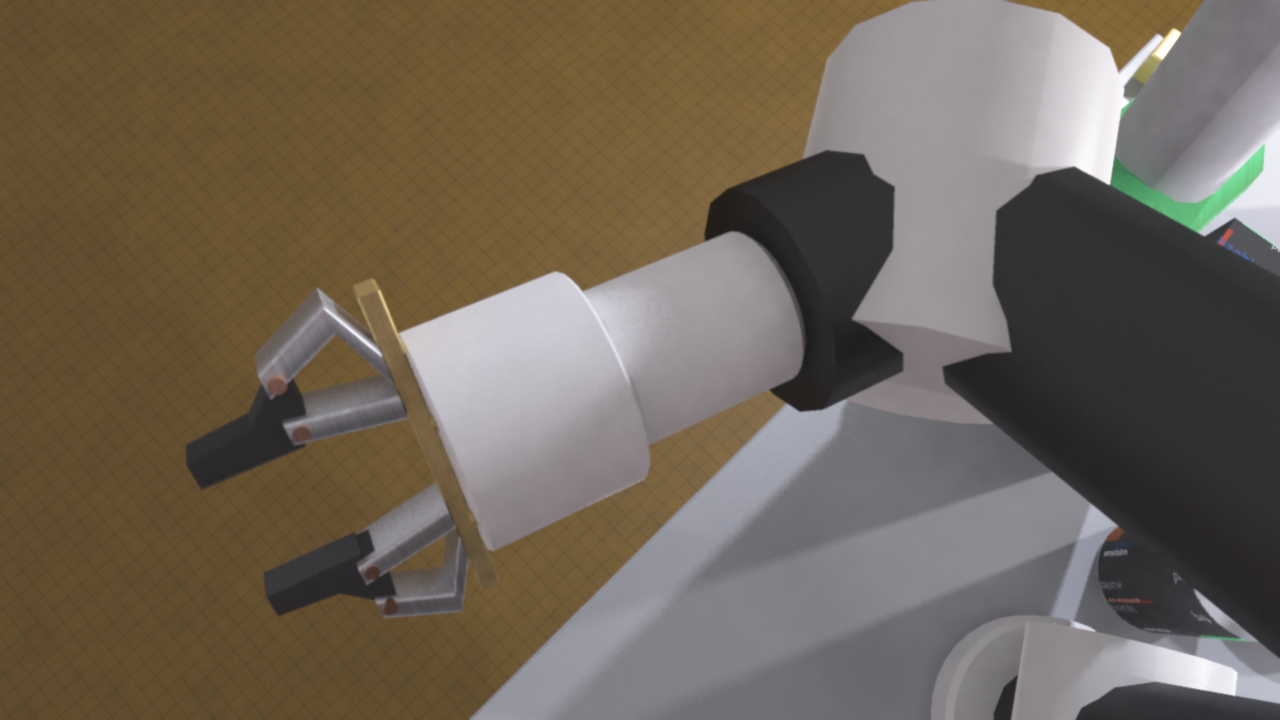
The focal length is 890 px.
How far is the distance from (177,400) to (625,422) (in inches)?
56.82

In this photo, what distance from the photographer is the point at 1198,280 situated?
0.732 feet

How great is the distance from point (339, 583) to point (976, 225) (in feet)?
0.686

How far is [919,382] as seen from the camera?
0.968 ft

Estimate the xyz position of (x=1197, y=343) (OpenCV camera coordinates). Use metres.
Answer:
(0.134, -0.004, 0.214)

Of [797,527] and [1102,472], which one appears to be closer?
[1102,472]

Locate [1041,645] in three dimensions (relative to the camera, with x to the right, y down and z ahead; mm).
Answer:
(214, 153, 476)

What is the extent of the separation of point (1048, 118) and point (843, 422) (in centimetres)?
37.2

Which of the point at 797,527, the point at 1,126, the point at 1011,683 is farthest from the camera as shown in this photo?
the point at 1,126

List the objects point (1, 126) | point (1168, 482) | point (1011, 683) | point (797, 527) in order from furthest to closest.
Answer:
1. point (1, 126)
2. point (797, 527)
3. point (1011, 683)
4. point (1168, 482)

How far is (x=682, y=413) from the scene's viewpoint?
0.260m

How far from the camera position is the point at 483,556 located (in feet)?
0.901

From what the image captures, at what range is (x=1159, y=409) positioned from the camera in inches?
8.49

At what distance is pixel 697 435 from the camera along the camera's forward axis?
57.16 inches

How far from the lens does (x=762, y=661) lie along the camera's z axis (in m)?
0.577

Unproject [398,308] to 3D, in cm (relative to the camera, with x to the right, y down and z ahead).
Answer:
(-40.9, -8.7, 150.6)

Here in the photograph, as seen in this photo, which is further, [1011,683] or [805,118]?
[805,118]

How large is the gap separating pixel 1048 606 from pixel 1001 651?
6.4 centimetres

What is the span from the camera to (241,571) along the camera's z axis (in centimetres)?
139.9

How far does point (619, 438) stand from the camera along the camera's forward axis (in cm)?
24.1

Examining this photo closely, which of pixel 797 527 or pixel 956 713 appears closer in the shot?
pixel 956 713

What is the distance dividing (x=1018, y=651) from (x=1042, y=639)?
0.077 meters

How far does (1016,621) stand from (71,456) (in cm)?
146.0
